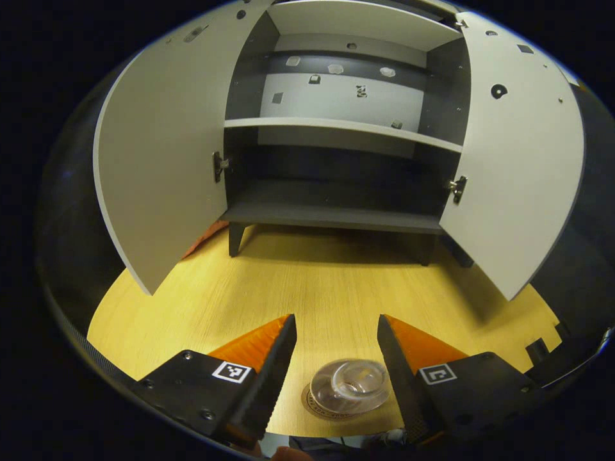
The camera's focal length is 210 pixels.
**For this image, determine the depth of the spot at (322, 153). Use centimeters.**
Around 53.5cm.

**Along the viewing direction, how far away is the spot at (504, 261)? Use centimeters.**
I'd say 17.3cm.

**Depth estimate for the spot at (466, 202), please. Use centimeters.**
Around 26.5cm.

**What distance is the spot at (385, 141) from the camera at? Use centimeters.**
The spot at (385, 141) sits about 50.2cm away.

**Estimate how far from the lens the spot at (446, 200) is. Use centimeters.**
Estimated at 33.4cm.

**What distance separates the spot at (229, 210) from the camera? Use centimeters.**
Looks like 37.0cm.

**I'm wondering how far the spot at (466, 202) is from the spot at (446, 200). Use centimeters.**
Estimated: 7.1cm.

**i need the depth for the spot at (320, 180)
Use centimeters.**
The camera is 54.5cm from the spot at (320, 180).

